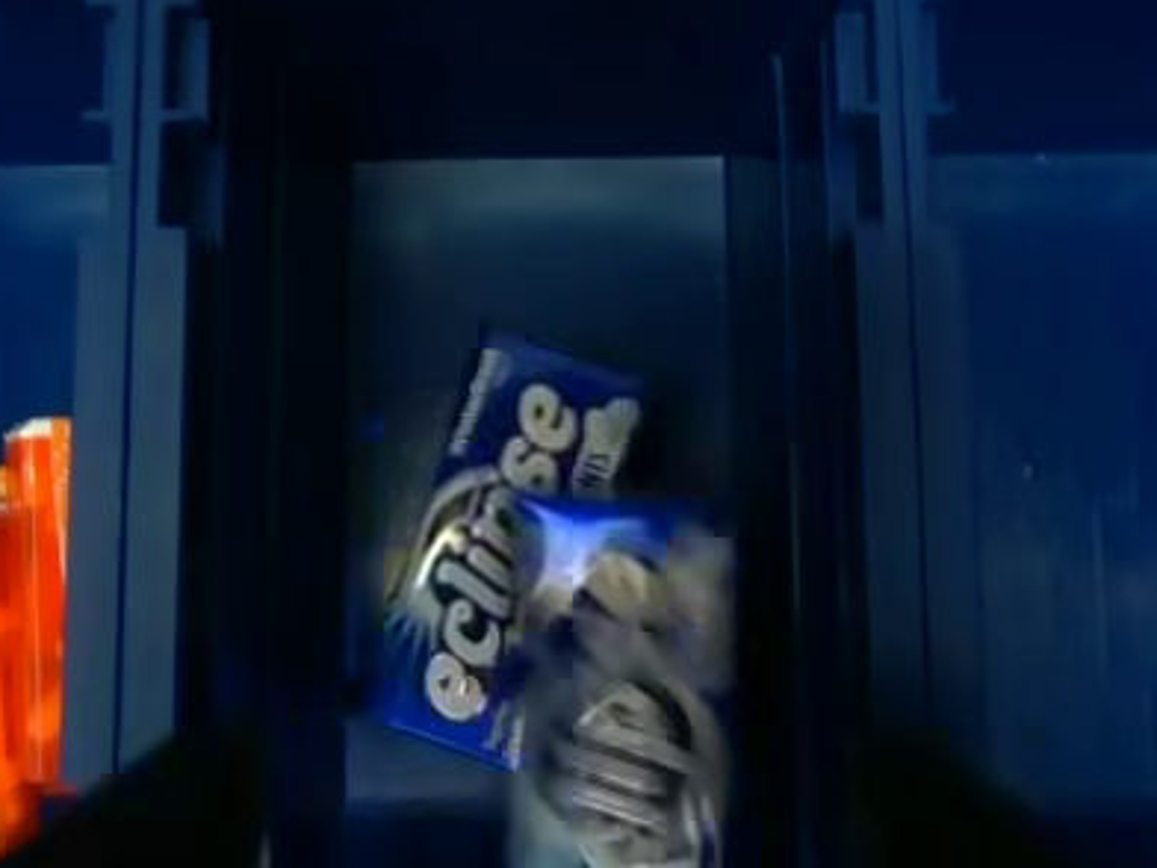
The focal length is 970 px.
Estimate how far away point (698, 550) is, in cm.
16.0
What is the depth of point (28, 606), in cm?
17.4
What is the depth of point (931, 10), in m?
0.128
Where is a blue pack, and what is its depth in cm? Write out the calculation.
Position in the image: (544, 432)
Endpoints: (430, 737), (568, 357)
Span in the image = √((568 - 430)² + (737 - 357)²) = 404 px
True span ≈ 7.4 cm
Distance = focal length × true span / span in the image = 970 × 7.4 / 404 = 17.8 cm
